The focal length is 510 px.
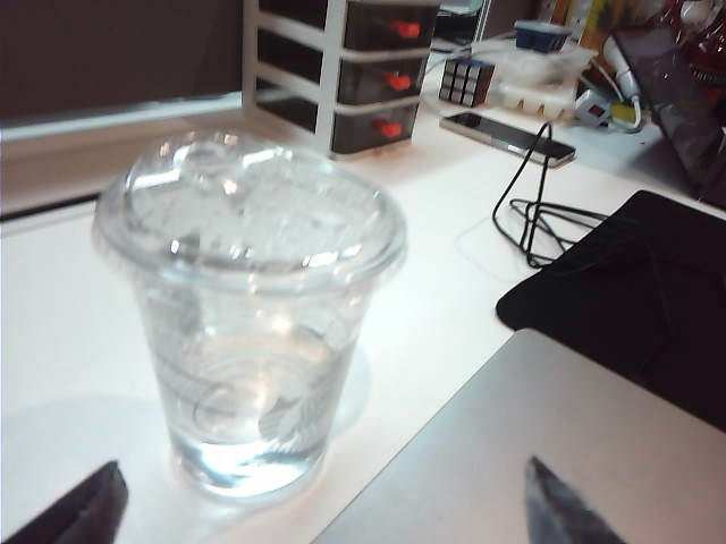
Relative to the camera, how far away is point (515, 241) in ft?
1.406

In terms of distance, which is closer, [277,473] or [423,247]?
[277,473]

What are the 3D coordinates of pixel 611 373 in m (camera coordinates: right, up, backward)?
(0.128, -0.054, -0.277)

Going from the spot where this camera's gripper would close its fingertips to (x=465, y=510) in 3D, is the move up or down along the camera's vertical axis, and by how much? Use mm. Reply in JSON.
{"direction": "down", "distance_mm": 51}

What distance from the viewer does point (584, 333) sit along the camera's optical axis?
0.328 metres

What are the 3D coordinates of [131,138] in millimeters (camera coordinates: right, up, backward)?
(-224, 125, -481)

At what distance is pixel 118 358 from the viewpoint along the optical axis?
256mm

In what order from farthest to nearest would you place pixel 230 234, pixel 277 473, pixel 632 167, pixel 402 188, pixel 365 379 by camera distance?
pixel 632 167, pixel 402 188, pixel 365 379, pixel 277 473, pixel 230 234

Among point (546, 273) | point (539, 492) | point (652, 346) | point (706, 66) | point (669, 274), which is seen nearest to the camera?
point (539, 492)

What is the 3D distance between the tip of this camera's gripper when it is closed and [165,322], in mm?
74

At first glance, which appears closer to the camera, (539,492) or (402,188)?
(539,492)

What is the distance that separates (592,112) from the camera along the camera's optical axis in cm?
76.7

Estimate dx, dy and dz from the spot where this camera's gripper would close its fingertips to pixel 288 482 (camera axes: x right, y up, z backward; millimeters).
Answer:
(-25, -47, -115)

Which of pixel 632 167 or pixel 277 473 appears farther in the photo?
pixel 632 167

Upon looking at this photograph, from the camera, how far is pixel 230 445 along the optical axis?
17.6 centimetres

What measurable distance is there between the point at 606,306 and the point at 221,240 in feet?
0.986

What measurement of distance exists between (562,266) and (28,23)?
1.495 feet

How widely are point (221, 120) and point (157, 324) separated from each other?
0.457 meters

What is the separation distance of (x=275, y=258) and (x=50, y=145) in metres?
0.405

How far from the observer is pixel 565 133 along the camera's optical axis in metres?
0.734

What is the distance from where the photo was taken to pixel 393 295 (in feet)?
1.121

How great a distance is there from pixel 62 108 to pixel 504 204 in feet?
1.336

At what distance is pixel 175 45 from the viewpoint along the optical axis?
499mm

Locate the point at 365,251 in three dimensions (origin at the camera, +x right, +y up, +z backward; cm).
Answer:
(-0.2, 0.7, -15.3)

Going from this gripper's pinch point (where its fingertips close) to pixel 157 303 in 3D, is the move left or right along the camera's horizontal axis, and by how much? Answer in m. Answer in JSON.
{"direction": "left", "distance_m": 0.048}

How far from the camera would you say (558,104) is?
2.510 ft

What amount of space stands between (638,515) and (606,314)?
169 mm
